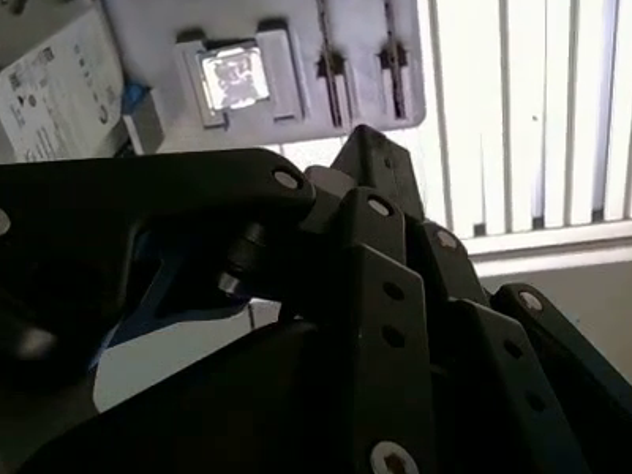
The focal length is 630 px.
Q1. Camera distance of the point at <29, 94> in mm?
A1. 271

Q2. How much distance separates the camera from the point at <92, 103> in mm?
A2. 322

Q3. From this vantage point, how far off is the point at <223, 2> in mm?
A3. 335

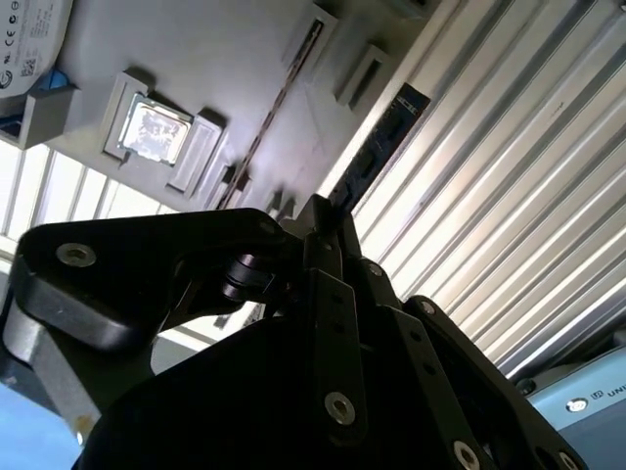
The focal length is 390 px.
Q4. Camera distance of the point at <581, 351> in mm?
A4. 340

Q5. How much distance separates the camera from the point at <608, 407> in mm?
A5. 321

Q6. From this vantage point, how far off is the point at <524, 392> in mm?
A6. 333

